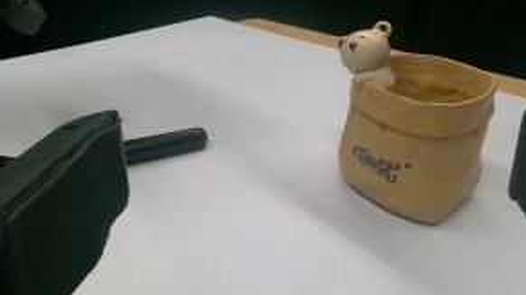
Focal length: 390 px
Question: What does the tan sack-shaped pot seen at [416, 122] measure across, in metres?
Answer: 0.074m

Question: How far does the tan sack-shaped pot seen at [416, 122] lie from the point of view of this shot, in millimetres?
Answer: 198mm

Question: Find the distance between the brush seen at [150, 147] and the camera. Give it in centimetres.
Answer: 29.3cm

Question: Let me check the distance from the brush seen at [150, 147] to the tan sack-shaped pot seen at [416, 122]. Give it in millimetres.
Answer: 192mm

